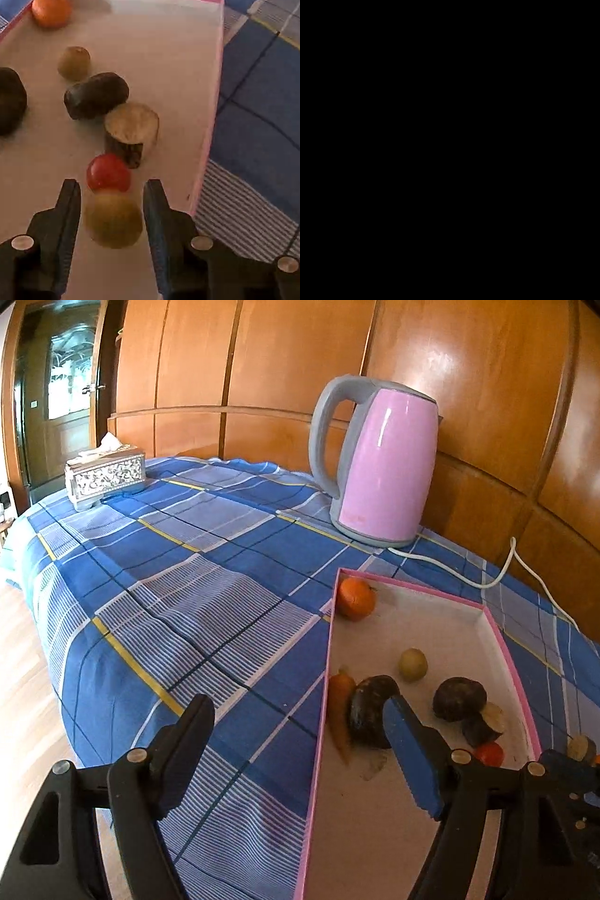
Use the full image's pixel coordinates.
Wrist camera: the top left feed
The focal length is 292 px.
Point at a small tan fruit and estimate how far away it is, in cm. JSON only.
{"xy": [73, 62], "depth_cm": 22.5}
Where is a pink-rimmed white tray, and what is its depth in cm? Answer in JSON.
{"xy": [214, 82], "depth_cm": 18.3}
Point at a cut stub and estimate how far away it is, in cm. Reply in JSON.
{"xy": [131, 133], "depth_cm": 16.9}
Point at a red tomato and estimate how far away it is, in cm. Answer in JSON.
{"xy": [109, 175], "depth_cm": 15.8}
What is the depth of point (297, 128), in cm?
18.9
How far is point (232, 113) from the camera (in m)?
0.204
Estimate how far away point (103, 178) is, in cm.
15.8
